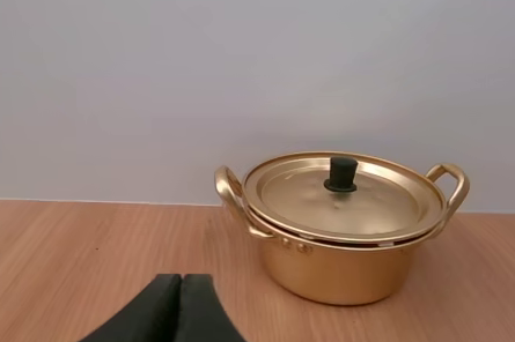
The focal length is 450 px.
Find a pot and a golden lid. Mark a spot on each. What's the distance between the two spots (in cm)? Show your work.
Pot: at (338, 221), depth ≈ 34.1 cm
Golden lid: at (344, 198), depth ≈ 36.8 cm
Difference across the image ≈ 2.0 cm
Depth difference = 36.8 − 34.1 = 2.7 cm
Distance = √(difference across the image² + depth difference²) = √(2.0² + 2.7²) = 3.4 cm
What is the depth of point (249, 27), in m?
0.435
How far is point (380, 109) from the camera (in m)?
0.467
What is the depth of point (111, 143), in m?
0.493
